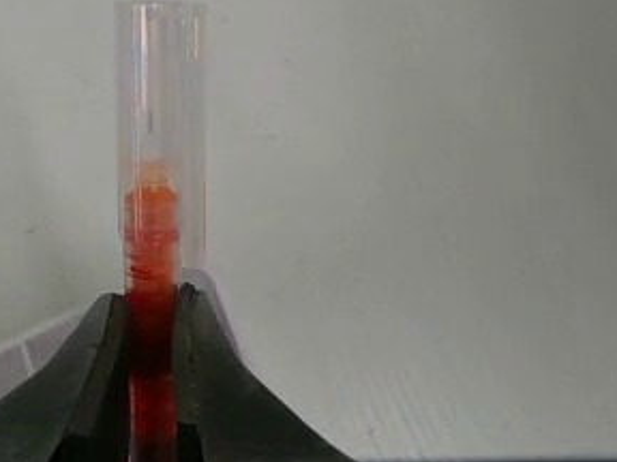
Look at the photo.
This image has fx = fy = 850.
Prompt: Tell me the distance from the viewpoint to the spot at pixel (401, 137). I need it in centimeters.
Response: Somewhere near 34.3 centimeters.

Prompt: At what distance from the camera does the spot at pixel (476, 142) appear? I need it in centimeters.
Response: Estimated at 34.6 centimeters.

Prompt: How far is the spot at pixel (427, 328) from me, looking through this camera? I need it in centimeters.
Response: Around 32.3 centimeters.

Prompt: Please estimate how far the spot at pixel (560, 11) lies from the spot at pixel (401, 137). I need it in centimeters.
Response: My estimate is 9.0 centimeters.

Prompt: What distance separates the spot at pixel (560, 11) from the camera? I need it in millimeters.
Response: Looks like 366 millimeters.

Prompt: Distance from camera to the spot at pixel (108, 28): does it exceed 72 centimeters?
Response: no

